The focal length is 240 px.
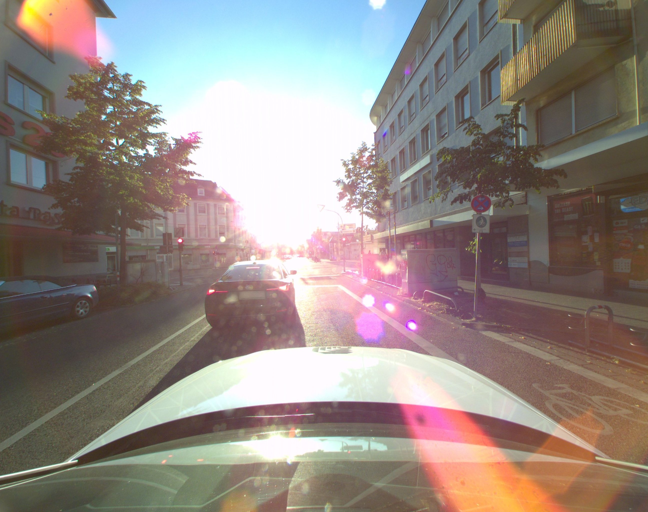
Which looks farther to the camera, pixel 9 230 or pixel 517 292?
pixel 9 230

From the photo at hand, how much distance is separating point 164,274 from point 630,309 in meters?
17.1

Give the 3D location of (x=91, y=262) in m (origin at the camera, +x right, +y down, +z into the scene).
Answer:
(-12.61, 0.44, 12.88)

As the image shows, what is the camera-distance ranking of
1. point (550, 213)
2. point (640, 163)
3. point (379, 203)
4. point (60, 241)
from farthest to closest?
point (379, 203)
point (60, 241)
point (550, 213)
point (640, 163)

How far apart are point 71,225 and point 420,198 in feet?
61.0

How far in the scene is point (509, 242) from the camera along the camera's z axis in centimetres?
1012

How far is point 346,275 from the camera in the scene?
17504 millimetres

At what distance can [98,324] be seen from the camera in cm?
634

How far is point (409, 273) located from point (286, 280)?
5.25 m

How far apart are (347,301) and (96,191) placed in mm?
10380

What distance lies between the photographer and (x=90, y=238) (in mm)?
11359

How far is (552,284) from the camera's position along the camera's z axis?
338 inches

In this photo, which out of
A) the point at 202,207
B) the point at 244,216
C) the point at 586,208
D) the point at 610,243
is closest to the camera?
the point at 610,243

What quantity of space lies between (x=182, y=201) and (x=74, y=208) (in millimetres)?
3791

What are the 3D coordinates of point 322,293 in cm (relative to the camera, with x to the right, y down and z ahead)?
(-25, 157, 998)

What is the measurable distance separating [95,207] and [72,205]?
1003 mm

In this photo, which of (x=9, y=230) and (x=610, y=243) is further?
(x=9, y=230)

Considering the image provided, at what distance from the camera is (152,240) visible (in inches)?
1404

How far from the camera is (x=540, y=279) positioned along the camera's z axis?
8.98 metres

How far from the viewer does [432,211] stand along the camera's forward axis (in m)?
15.8

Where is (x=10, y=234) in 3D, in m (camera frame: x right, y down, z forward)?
(-10.52, -0.65, 8.01)

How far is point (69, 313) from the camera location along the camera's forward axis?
665cm

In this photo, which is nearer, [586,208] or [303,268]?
[586,208]
